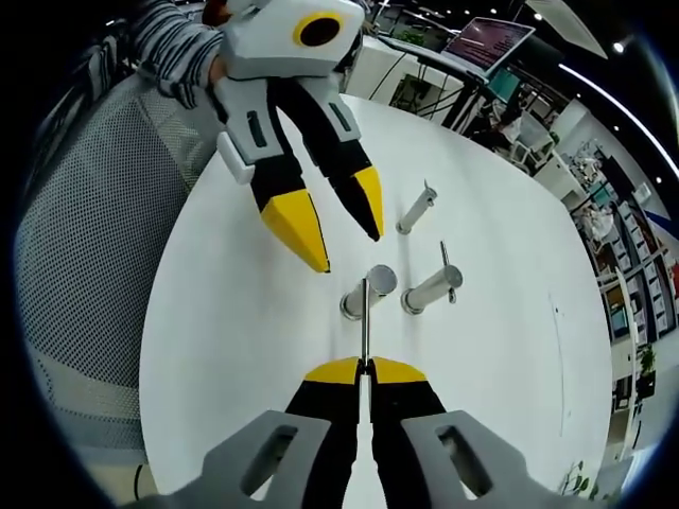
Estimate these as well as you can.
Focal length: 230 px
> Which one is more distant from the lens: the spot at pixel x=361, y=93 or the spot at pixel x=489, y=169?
The spot at pixel x=361, y=93.
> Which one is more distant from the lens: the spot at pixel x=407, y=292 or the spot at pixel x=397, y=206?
The spot at pixel x=397, y=206.
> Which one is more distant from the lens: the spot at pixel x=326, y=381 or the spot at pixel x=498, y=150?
The spot at pixel x=498, y=150.
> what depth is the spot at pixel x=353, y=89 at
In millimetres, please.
1492 mm.
